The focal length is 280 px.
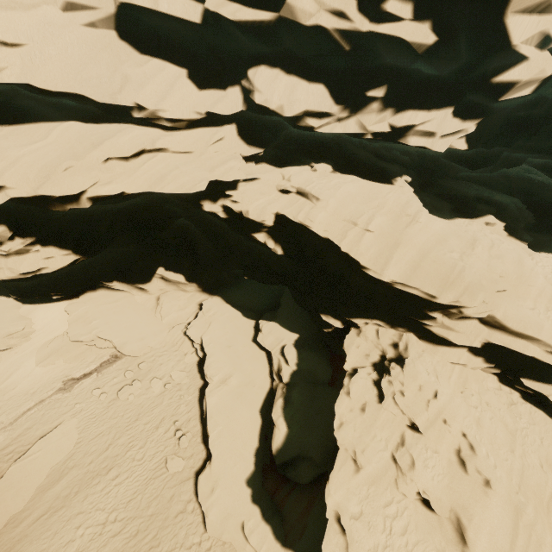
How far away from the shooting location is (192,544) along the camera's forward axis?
34.3 feet

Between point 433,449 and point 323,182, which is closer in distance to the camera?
point 433,449

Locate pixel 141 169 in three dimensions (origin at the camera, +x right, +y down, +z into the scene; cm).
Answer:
(-485, -383, 992)

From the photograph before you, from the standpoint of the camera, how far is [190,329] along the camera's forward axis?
18.5 m

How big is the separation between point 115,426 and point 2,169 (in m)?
12.8

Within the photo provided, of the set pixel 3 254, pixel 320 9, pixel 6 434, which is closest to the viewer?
pixel 320 9

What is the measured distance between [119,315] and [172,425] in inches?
379

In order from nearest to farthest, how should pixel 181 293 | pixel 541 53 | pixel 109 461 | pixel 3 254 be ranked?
pixel 541 53, pixel 3 254, pixel 109 461, pixel 181 293

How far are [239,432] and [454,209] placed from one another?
15.2 metres

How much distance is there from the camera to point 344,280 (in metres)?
12.7

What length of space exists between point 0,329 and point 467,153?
2880cm

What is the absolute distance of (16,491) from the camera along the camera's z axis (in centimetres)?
1259

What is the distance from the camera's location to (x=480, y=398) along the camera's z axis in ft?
35.3

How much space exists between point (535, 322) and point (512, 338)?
92 cm

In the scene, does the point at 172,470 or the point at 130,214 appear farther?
the point at 130,214

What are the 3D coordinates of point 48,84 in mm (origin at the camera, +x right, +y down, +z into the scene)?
(-6954, -5872, 8445)

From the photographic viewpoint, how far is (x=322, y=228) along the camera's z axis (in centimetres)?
1062

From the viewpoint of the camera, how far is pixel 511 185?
16484 mm

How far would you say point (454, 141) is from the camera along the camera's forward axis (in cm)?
1086

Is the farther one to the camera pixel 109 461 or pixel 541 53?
pixel 109 461

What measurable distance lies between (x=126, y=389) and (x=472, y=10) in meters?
21.6

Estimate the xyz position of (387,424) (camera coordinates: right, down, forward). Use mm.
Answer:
(4053, 5399, 10016)

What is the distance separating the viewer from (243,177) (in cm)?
1063
